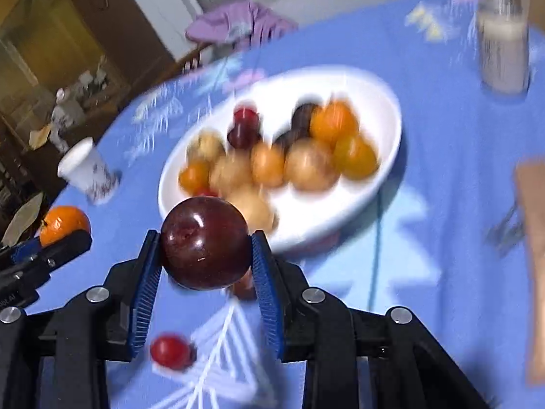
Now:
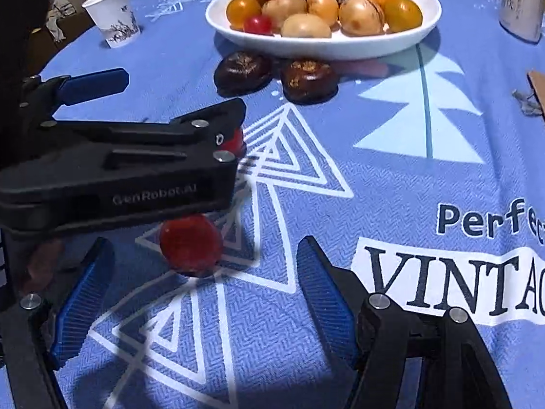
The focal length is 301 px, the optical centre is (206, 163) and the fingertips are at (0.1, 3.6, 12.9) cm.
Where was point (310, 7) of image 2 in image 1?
[254, 171]
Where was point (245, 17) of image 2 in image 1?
[196, 190]
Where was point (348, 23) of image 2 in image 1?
[296, 183]
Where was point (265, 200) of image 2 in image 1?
out of view
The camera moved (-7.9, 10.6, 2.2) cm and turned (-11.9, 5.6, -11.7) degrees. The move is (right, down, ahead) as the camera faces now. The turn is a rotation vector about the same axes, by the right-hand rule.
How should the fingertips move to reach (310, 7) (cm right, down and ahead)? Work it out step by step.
Same point in image 1: (254, 171)
Lens distortion: too large to triangulate
Estimated depth ≈ 24.5 cm
Right of the camera ≈ 9.8 cm
Down from the camera ≈ -14.7 cm
Offset = (right, down, depth) - fingertips = (9.8, -14.7, 24.5) - (0.1, 3.6, 12.9) = (9.7, -18.3, 11.6) cm
Between the fingers? no
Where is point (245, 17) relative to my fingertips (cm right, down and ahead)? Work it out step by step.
Same point in image 1: (196, 190)
Lens distortion: too large to triangulate
Estimated depth ≈ 27.6 cm
Right of the camera ≈ 3.9 cm
Down from the camera ≈ -14.7 cm
Offset = (right, down, depth) - fingertips = (3.9, -14.7, 27.6) - (0.1, 3.6, 12.9) = (3.8, -18.3, 14.7) cm
Between the fingers? no
